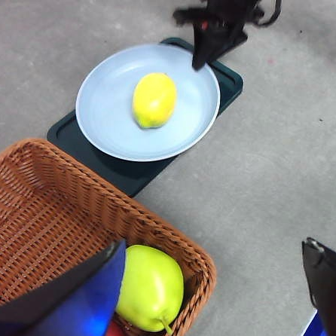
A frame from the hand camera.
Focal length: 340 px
lateral offset of the wicker basket at pixel (37, 204) from the gripper fingers?
Answer: About 8.8 inches to the left.
how far do I still have to push forward to be even with the wicker basket at pixel (37, 204)
Answer: The wicker basket at pixel (37, 204): 10.9 inches.
